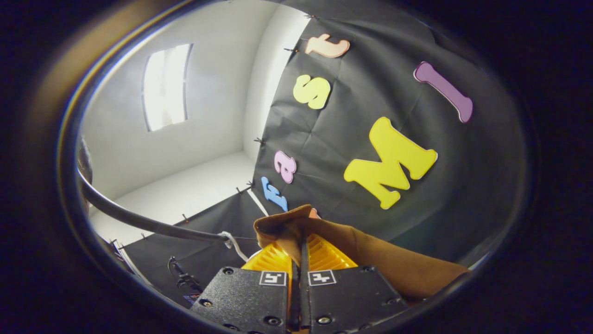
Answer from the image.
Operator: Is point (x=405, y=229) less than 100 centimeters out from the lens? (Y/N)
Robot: Y.
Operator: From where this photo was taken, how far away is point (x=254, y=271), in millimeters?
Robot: 65
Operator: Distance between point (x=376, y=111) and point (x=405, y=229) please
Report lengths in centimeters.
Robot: 57.3
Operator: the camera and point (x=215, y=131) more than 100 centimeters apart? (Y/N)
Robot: Y.
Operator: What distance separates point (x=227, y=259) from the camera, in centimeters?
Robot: 95.9
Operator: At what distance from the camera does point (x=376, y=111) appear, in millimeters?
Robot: 467
